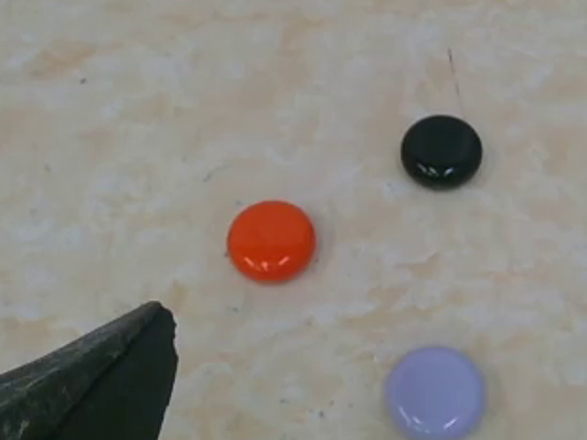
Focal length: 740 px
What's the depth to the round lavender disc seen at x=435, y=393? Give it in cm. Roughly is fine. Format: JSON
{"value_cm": 35}
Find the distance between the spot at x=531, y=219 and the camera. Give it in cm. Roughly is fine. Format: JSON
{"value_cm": 42}
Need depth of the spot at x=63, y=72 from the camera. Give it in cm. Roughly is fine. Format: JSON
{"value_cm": 52}
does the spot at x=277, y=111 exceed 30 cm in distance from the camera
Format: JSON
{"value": true}
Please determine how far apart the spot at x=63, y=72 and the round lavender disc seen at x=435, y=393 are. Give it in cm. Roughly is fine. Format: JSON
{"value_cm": 33}
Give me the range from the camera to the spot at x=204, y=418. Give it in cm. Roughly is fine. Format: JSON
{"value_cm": 38}
